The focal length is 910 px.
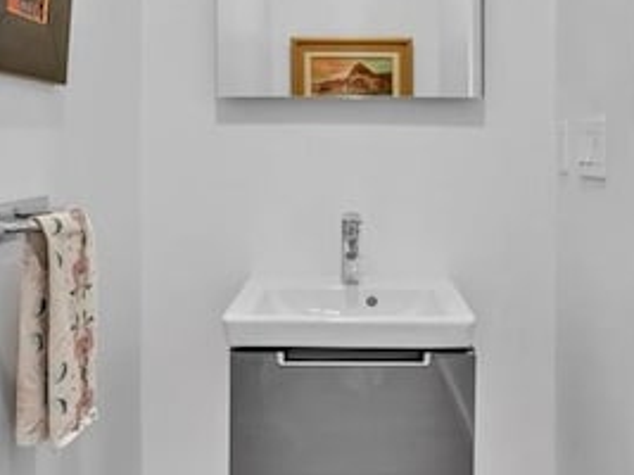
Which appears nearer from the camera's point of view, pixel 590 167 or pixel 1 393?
pixel 1 393

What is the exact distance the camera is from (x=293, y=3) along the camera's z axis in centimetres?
247

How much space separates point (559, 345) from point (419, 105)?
753 mm

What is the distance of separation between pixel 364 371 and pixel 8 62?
113 centimetres

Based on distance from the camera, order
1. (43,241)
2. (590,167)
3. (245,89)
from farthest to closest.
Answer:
(245,89) → (590,167) → (43,241)

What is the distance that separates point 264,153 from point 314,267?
0.34 m

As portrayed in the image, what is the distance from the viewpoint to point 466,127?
8.07ft

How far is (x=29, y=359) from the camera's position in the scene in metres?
1.51

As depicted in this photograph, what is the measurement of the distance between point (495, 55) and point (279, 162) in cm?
66

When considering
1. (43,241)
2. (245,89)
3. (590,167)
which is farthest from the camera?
(245,89)

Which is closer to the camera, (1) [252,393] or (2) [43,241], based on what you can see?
(2) [43,241]

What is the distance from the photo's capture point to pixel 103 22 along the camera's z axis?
6.89 feet

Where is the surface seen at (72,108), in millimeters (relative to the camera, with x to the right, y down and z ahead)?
(-503, -270, 1893)

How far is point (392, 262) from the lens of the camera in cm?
252

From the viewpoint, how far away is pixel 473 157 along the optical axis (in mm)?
2467

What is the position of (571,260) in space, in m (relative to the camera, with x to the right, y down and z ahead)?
(0.65, 0.06, 2.28)

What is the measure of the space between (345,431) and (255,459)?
0.23 meters

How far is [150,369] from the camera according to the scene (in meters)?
2.56

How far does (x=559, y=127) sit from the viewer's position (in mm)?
2374

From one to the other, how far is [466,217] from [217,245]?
27.1 inches

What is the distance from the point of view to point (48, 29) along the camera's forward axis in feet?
5.36

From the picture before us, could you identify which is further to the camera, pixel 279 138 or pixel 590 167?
pixel 279 138

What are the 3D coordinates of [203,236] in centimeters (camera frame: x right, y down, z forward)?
(-31, -1, 252)
